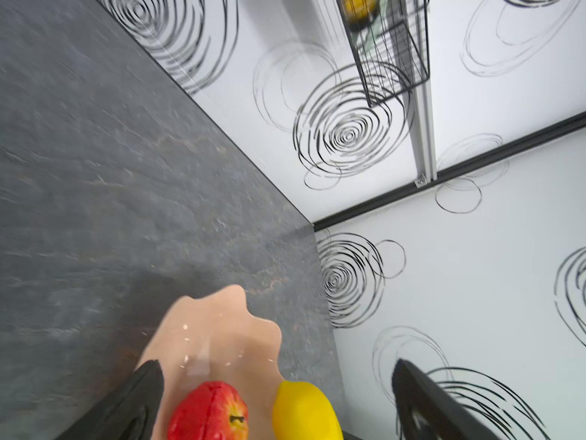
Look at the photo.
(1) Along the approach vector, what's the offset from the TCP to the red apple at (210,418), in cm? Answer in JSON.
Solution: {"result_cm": 6.9}
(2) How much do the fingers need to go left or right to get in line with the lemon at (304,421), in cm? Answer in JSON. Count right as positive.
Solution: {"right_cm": 2.6}
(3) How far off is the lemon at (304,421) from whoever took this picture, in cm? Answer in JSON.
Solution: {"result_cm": 23.7}
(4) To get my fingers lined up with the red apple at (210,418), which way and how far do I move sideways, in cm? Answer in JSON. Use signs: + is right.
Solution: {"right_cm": -6.0}
